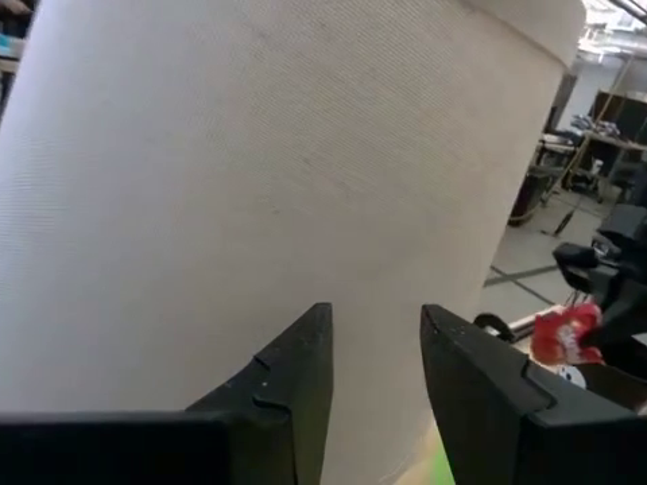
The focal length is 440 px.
Between the surface at column 539, row 326 and the surface at column 539, row 255, the lens is nearest to the surface at column 539, row 326.
The direct distance between the surface at column 612, row 220 and the surface at column 539, row 255 works out to three thousand eight hundred eighty-three millimetres.
Between the surface at column 603, row 253 and the surface at column 608, row 101, the more distant from the lens is the surface at column 608, row 101.
The estimated depth of the surface at column 460, row 438 from the camera is eighty millimetres.
From where the picture was taken, the surface at column 556, row 146 is about four thousand eight hundred thirty-one millimetres away.
